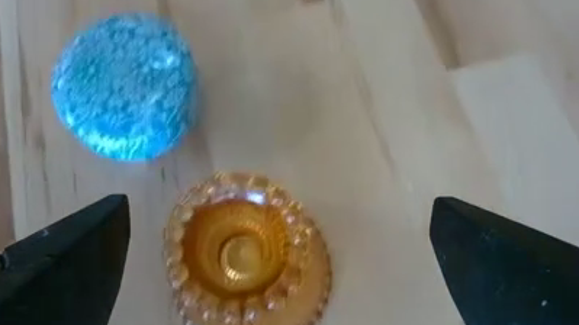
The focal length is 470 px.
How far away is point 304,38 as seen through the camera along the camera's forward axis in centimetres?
24.4

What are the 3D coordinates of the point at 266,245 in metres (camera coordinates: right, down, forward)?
(-0.010, 0.034, 0.195)

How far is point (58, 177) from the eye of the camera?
0.708 ft

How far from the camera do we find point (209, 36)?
24.2 centimetres

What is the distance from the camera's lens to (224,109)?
0.755 feet

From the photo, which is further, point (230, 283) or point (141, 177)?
point (141, 177)

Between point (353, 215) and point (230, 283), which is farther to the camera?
point (353, 215)

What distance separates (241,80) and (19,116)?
114 mm

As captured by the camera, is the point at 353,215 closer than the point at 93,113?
No

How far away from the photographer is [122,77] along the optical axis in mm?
188

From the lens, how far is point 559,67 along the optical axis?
0.245 metres

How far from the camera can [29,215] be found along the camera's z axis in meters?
0.209

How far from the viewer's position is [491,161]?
0.228m

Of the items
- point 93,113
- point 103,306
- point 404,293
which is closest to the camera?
point 103,306

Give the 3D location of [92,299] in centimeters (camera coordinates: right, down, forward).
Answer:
(-3.6, 2.5, 8.4)

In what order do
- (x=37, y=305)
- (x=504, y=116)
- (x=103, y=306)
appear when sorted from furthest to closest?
(x=504, y=116), (x=103, y=306), (x=37, y=305)

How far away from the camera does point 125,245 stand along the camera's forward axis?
0.102 m

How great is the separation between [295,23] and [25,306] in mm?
211

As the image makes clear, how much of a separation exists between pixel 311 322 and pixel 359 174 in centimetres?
6.9

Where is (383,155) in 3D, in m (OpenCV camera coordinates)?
(0.043, -0.003, 0.226)

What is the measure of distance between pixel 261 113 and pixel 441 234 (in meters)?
0.138

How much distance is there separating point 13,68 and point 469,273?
23.7cm

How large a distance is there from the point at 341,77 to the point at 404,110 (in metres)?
0.034
